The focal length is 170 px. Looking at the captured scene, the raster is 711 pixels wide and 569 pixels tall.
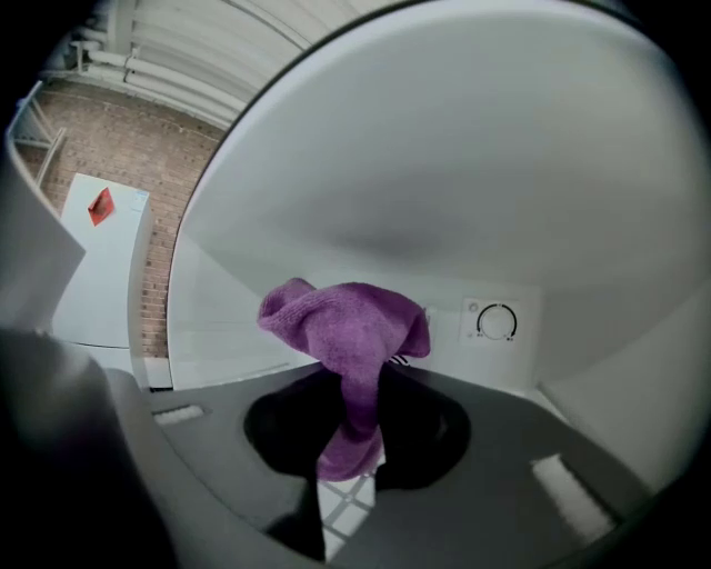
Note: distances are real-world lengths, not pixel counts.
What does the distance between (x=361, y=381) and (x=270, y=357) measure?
23.2 cm

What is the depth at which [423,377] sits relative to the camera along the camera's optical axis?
0.074 meters

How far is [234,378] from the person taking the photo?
190mm

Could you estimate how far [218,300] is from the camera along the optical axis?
175 millimetres

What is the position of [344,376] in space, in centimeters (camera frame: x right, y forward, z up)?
(-0.8, 8.2, -5.0)

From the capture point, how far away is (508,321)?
0.119 metres

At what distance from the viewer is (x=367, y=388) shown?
0.274 ft

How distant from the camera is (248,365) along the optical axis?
21.1 centimetres

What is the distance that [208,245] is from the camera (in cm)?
15.2

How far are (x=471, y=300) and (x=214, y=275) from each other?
286mm

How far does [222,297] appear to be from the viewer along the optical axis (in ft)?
0.591

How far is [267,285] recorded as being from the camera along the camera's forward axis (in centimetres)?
23.3

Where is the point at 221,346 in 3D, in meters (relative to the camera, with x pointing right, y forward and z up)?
(-0.186, 0.178, -0.086)

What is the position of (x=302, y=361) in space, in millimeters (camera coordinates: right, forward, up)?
(-98, 260, -136)
